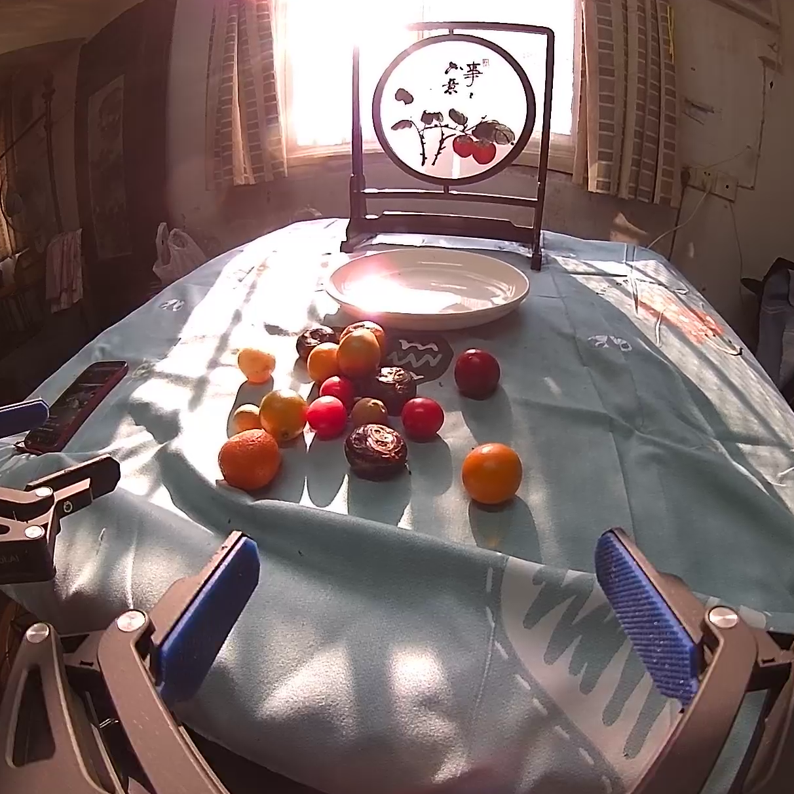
### Looking at this photo, which side of the smaller orange fruit at [491, 472] holds the phone, left or right?
Left

### Which direction, right or left, in the image should the phone be carried to place it onto the smooth orange at [283, 409]?
Right

### If depth keying removed only the more distant of the phone and the smaller orange fruit at [491, 472], would the smaller orange fruit at [491, 472] stay in the picture?
Yes

### If a scanner read the photo column by column starting from the right, which would it reach first: the smooth orange at [283, 409] or the smaller orange fruit at [491, 472]?
The smaller orange fruit

